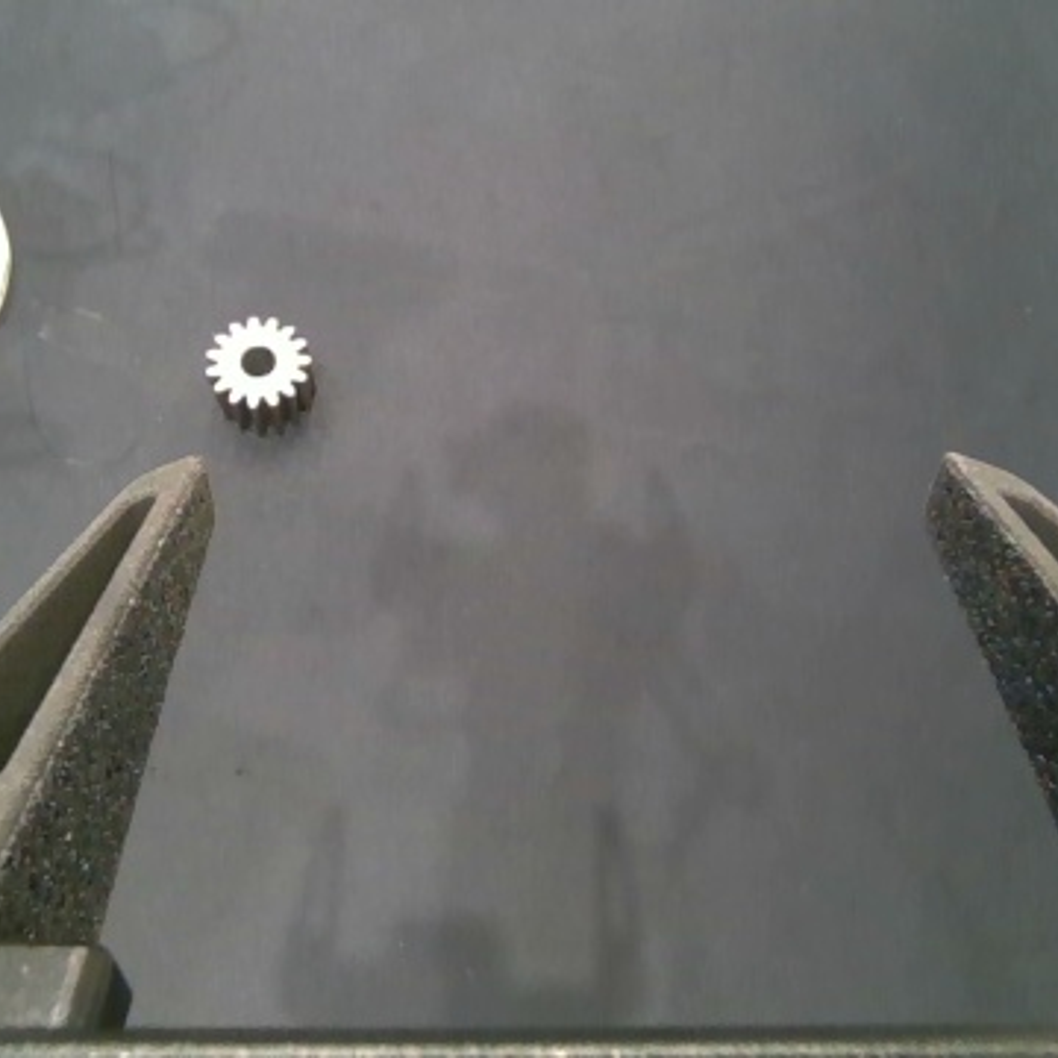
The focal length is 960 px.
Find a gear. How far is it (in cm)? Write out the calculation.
Pixel: (257, 357)
Edge pixels: (242, 324), (282, 425)
Apparent size = √((282 - 242)² + (425 - 324)²) = 109 px
Physical size ≈ 4.6 cm
Depth = focal length · physical size / apparent size = 960 · 4.6 / 109 = 40.5 cm
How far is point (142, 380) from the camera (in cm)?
41.2
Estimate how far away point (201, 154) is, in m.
0.452
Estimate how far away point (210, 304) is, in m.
0.426
